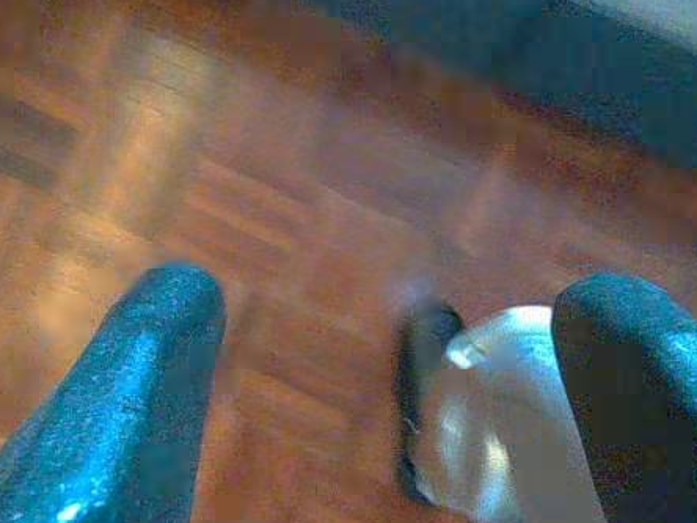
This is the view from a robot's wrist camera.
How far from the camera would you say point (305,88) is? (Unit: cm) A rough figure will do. 66 cm
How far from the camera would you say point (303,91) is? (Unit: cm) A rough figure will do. 66 cm
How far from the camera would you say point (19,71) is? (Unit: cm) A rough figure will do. 66 cm
